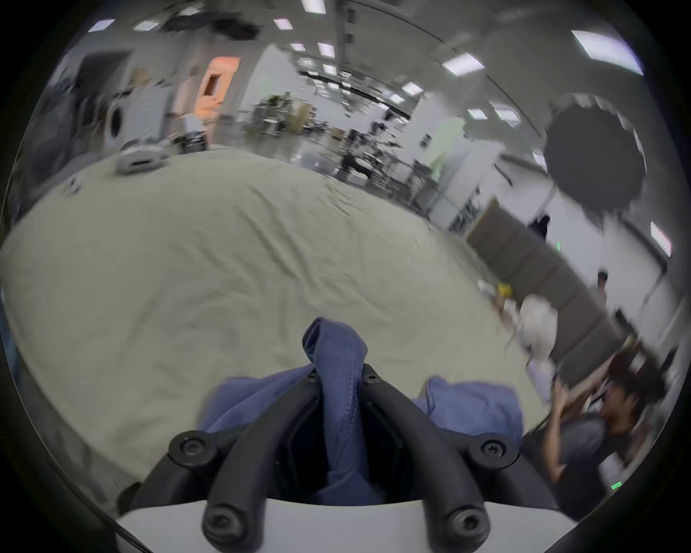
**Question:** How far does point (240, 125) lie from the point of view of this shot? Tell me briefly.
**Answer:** 4.35 m from the camera.

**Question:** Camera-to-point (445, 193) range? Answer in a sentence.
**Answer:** It's roughly 3.11 m from the lens.

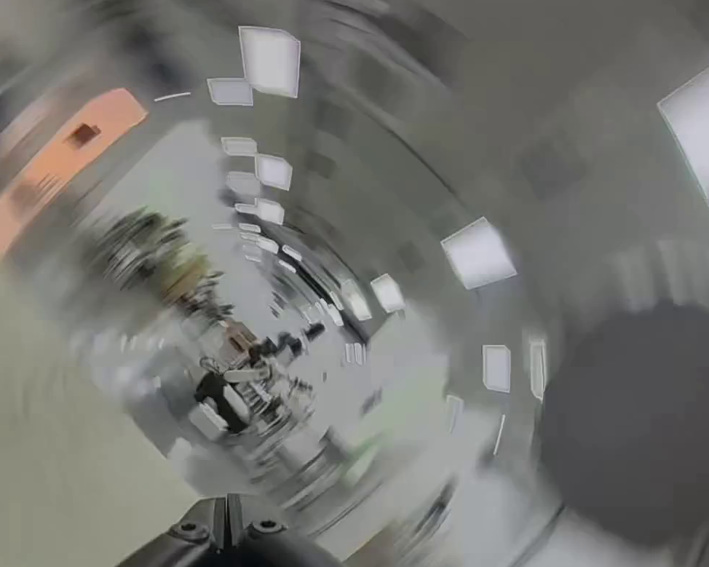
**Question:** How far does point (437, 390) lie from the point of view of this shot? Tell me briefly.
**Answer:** 4.34 m from the camera.

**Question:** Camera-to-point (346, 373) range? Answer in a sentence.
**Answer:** It's roughly 6.25 m from the lens.

